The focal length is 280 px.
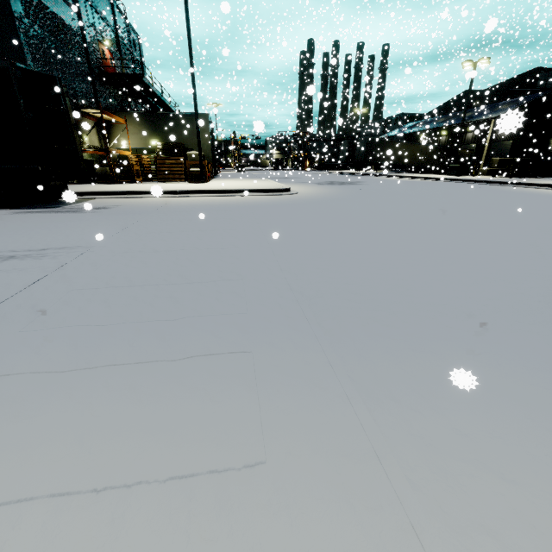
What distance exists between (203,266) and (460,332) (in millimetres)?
2968

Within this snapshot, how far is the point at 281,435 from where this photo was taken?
4.57 ft

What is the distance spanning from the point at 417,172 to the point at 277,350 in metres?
48.5

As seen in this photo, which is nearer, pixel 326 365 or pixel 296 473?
pixel 296 473

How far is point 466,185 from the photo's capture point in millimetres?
18578

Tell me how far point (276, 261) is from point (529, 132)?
40.6 m

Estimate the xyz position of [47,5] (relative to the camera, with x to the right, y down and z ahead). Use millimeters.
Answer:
(-12899, -15231, 15547)

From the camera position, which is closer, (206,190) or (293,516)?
(293,516)

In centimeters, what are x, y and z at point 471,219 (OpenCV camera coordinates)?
(496, -143, 701)

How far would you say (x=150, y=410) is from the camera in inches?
60.8

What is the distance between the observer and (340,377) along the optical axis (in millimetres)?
1770

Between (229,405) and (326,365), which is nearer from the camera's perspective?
(229,405)

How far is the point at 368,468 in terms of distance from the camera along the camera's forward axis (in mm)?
1245

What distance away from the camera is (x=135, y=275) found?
11.2 feet

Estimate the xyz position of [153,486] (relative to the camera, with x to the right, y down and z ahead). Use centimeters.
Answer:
(-52, 90, 118)

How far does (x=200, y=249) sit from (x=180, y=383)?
3.01 metres

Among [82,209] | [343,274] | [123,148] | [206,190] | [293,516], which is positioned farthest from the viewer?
[123,148]

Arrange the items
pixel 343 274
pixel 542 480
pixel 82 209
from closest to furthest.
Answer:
pixel 542 480
pixel 343 274
pixel 82 209

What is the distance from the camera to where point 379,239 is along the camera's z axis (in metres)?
5.10

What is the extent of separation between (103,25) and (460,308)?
3371 centimetres

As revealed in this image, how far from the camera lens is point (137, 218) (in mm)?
7180

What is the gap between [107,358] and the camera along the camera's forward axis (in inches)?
77.0

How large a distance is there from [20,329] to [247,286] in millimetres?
2018
